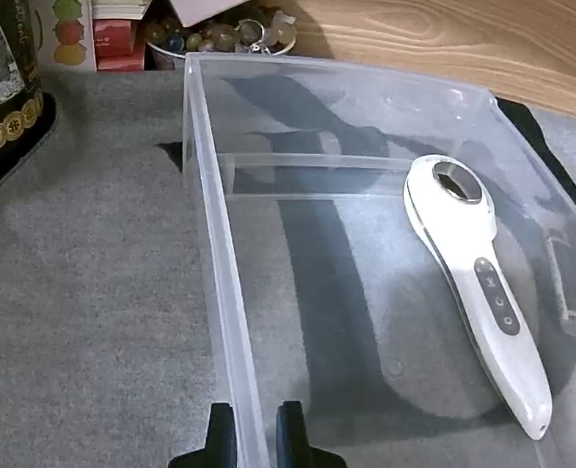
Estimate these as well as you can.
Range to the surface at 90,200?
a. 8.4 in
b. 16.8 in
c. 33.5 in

a

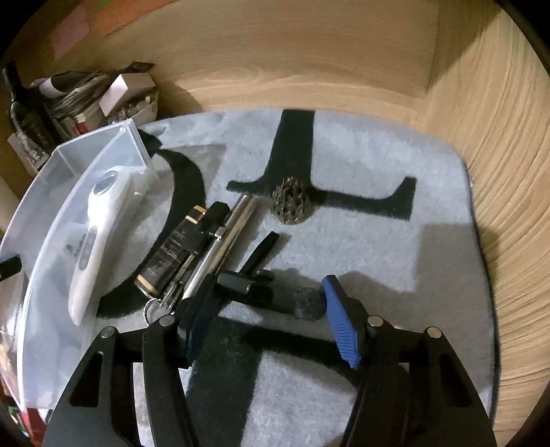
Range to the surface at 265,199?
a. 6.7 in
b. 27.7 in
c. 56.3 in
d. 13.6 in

a

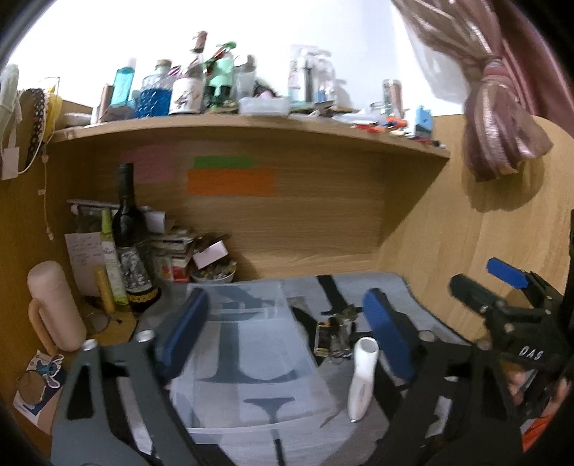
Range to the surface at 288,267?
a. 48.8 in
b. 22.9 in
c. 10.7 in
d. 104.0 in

b

